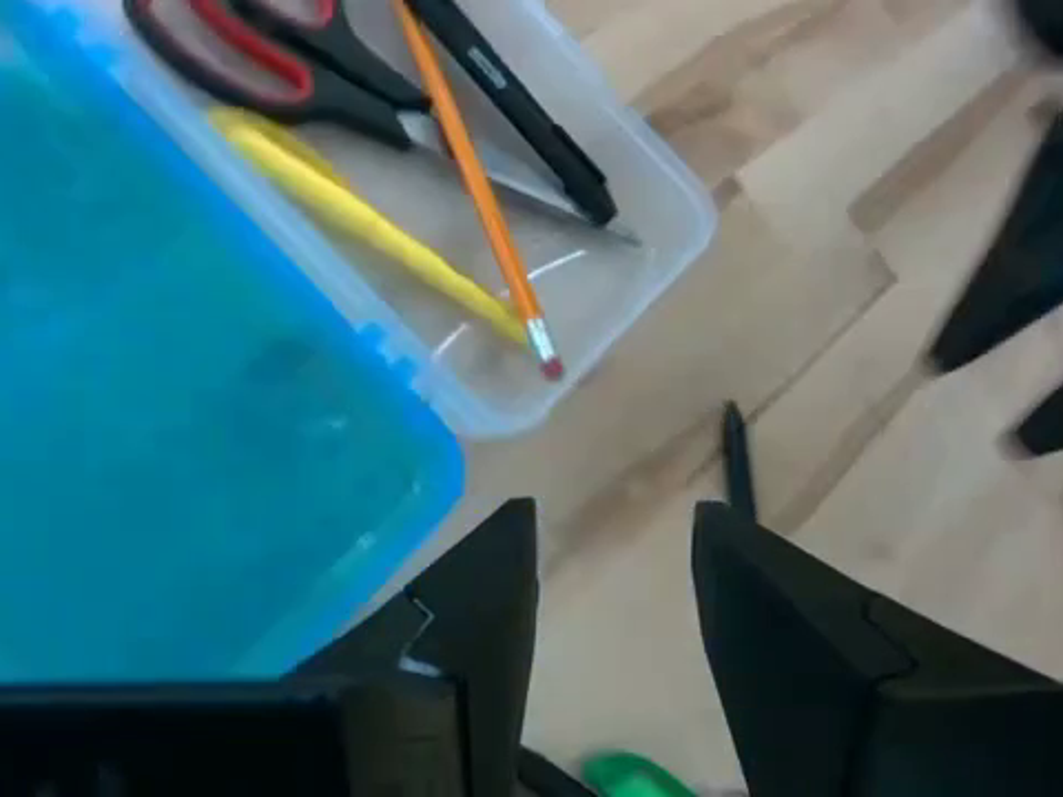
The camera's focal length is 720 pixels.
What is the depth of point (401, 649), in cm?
6.2
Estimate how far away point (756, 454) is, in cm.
31.6
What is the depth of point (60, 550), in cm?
21.3
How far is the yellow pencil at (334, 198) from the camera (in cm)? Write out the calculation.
Physical span ~ 13.3 cm
Edge pixels: (221, 109), (518, 344)
Span in pixels = sqrt((518 - 221)**2 + (344 - 109)**2) = 379 px
Depth = focal length * physical span / span in pixels = 720 * 13.3 / 379 = 25.3 cm
